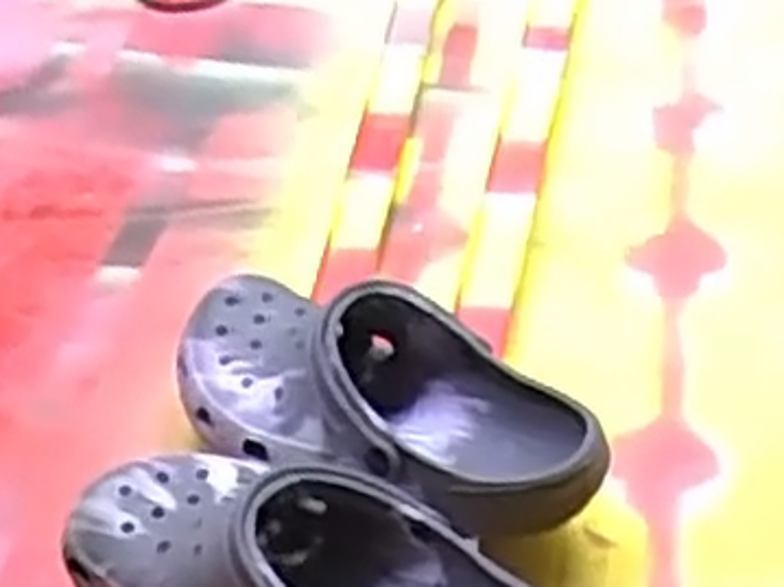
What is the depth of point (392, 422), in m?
0.81
